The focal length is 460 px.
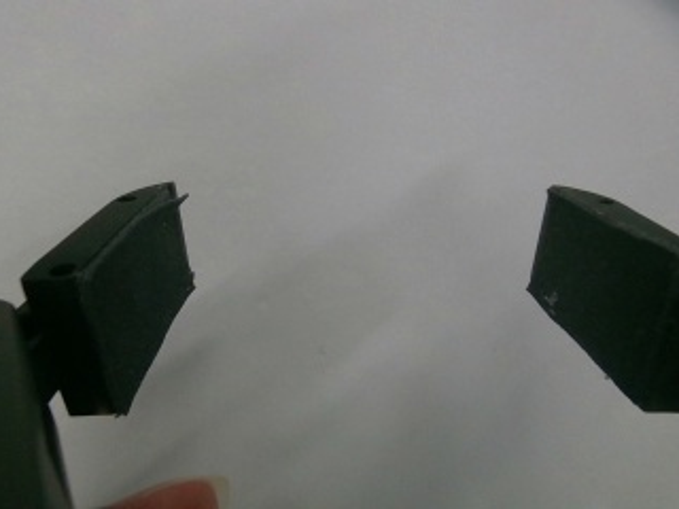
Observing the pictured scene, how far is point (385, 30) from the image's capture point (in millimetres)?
164

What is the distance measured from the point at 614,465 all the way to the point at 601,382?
23mm

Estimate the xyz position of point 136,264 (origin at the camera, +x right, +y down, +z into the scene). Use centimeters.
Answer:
(-3.5, 0.2, 8.0)

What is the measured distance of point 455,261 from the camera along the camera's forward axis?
0.468ft

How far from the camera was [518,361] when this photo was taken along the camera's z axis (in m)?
0.14

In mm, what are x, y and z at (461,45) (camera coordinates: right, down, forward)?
(44, -76, 167)

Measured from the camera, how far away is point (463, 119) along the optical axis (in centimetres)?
15.8

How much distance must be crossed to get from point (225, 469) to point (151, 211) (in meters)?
0.07

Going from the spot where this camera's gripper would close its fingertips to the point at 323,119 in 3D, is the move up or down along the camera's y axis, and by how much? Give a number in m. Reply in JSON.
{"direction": "up", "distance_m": 0.039}

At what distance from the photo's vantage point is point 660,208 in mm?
161

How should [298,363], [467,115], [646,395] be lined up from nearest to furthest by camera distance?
[646,395] < [298,363] < [467,115]

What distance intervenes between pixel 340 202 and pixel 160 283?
2.67 inches

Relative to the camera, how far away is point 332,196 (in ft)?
0.47

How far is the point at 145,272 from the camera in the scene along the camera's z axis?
0.271ft

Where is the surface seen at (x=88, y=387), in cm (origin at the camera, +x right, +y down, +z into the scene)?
(-4.0, 2.1, 7.2)

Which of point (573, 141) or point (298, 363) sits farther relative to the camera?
point (573, 141)

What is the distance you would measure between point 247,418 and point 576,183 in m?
0.13

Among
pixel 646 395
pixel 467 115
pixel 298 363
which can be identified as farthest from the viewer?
pixel 467 115

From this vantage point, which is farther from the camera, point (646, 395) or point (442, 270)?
point (442, 270)

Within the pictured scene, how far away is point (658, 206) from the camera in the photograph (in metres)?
0.16

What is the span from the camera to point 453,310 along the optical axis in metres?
0.14

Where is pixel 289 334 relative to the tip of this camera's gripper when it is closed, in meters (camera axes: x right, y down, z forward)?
(-0.018, 0.027, 0.021)

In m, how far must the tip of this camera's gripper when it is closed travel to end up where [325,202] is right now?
0.04

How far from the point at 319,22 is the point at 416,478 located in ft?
0.49

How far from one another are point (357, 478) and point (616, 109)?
15.7 cm

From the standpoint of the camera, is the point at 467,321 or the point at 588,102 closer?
the point at 467,321

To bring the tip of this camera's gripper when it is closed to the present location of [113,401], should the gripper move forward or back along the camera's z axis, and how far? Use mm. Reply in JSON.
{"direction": "back", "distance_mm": 34}
